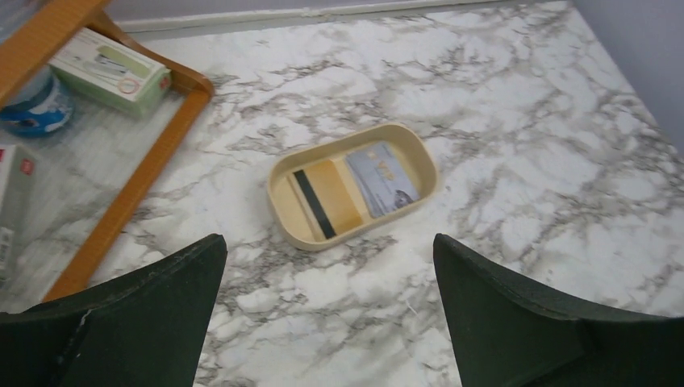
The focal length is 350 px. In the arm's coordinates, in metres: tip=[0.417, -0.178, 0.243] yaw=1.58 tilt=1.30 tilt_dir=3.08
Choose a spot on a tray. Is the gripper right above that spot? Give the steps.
Tray: at (290, 211)
Spot straight below the gripper: (282, 306)
Gap right in the picture: about 0.002 m
Gap up in the picture: about 0.099 m
Picture right, in the arm's axes = (cos(yaw), sin(yaw)) = (cos(1.58), sin(1.58)) = (-0.009, 1.000)
Picture up, in the arm's axes = (-sin(yaw), cos(yaw)) = (-1.000, -0.009)
Move = gap right * picture right + gap up * picture up = 0.002 * (-0.009, 1.000) + 0.099 * (-1.000, -0.009) = (-0.099, 0.001) m
Goal = tip + move = (0.417, -0.178) + (-0.099, 0.001) = (0.318, -0.177) m
Length of the move = sqrt((-0.099)^2 + 0.001^2) = 0.099 m
Lined up (within 0.02 m)? 0.099 >= 0.02, so no
